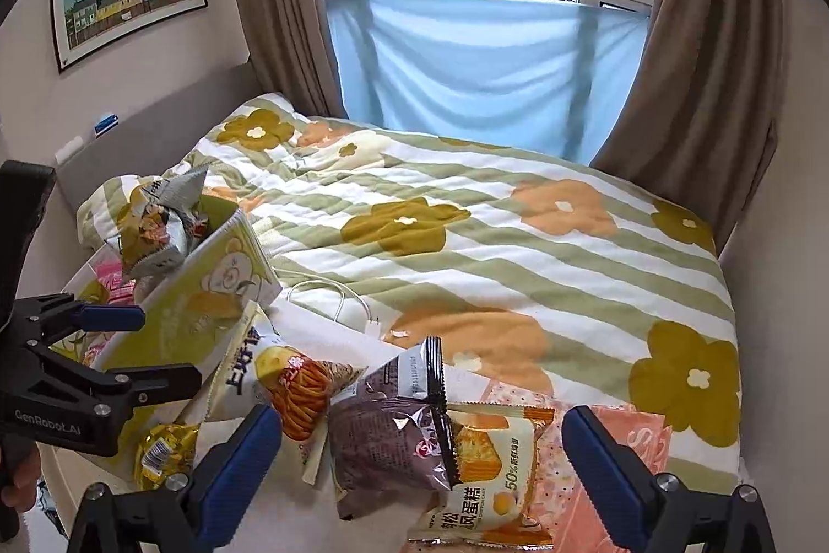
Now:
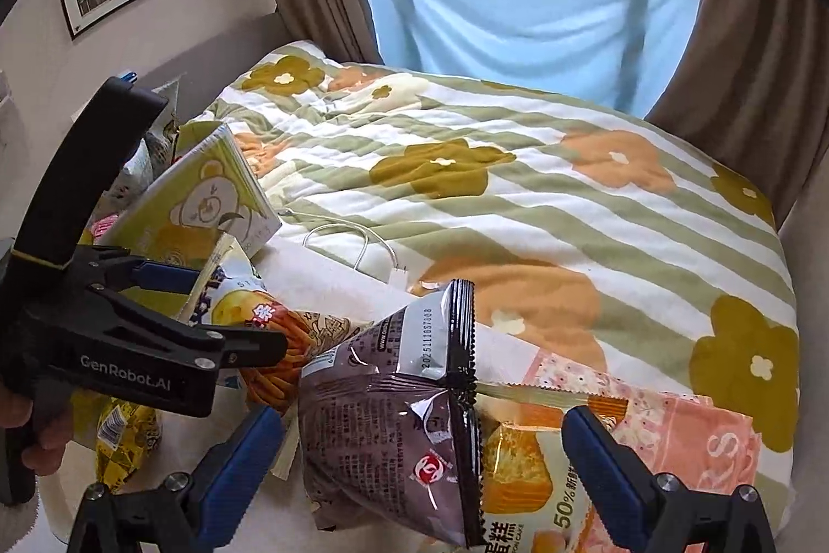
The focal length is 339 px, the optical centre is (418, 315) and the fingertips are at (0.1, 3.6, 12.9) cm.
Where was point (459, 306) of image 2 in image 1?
[432, 354]
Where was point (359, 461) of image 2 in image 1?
[381, 449]
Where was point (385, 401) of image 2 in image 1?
[393, 413]
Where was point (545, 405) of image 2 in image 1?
[493, 414]
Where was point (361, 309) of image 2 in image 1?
[356, 357]
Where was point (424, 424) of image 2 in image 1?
[418, 425]
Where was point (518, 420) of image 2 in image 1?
[475, 424]
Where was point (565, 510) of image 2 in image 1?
[512, 478]
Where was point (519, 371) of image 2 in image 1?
[477, 395]
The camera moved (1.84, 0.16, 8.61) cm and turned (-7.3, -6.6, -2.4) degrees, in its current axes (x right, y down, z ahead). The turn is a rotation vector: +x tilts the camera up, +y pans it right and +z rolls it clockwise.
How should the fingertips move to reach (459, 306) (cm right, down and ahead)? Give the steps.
In image 1: (432, 354)
Lens distortion: small
Without the rotation = (432, 354) rotated by (7.3, 6.6, 2.4) degrees = (471, 312)
Shift in x = 471 - 459 = 12 px
Pixels from centre = 471 - 418 = 53 px
Depth = (focal length · move right - pixels from centre · move ahead) / shift = (339 · 1.84 - 53 · 8.61) / 12 = (623.76 - 456.33) / 12 = 167.43 / 12 = 14.0 cm
Right of the camera = (x - centre x) · depth / focal length = (459 - 418) · 14.0 / 339 = 1.7 cm
Down from the camera = (y - centre y) · depth / focal length = (306 - 315) · 14.0 / 339 = -0.4 cm
Offset = (right, down, depth) - fingertips = (1.7, -0.4, 14.0) - (0.1, 3.6, 12.9) = (1.6, -4.0, 1.1) cm
Would the fingertips close on that exact spot? no
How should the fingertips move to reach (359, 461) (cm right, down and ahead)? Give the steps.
In image 1: (381, 449)
Lens distortion: small
Without the rotation = (381, 449) rotated by (7.3, 6.6, 2.4) degrees = (416, 400)
Shift in y = 400 - 461 = -61 px
Pixels from centre = 400 - 315 = 85 px
Depth = (focal length · move down - pixels from centre · move ahead) / shift = (339 · 0.16 - 85 · 8.61) / (-61) = (54.24 - 731.85) / (-61) = -677.61 / (-61) = 11.1 cm
Right of the camera ≈ -2.1 cm
Down from the camera ≈ 5.2 cm
Offset = (right, down, depth) - fingertips = (-2.1, 5.2, 11.1) - (0.1, 3.6, 12.9) = (-2.2, 1.6, -1.8) cm
Would the fingertips close on that exact spot? maybe
